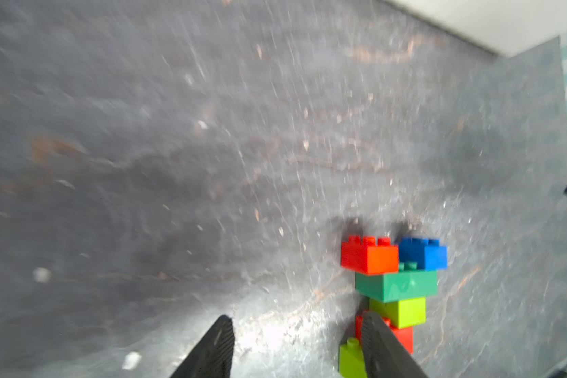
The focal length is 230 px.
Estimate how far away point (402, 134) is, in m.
0.241
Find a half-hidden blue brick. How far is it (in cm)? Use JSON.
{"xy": [423, 251], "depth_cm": 19.4}
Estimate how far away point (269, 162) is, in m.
0.171
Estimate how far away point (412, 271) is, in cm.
18.6
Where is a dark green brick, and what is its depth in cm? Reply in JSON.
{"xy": [410, 284], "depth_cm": 18.1}
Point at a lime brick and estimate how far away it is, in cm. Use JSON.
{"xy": [405, 312], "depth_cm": 17.7}
